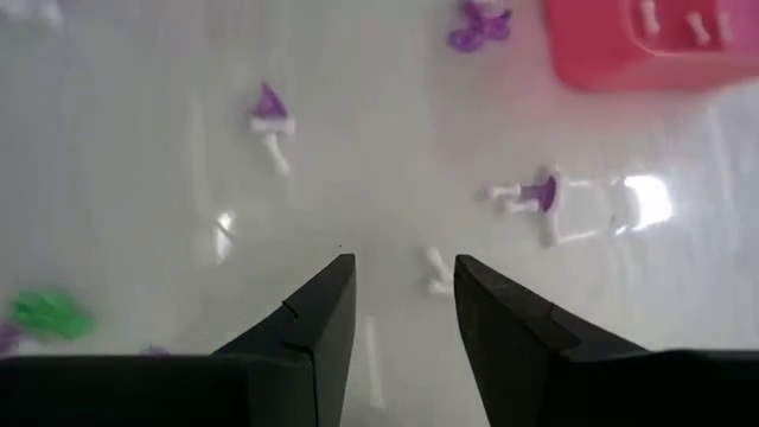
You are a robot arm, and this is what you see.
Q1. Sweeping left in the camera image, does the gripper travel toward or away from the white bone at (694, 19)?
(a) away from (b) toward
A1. a

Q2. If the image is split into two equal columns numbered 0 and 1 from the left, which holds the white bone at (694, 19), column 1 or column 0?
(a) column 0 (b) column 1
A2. b

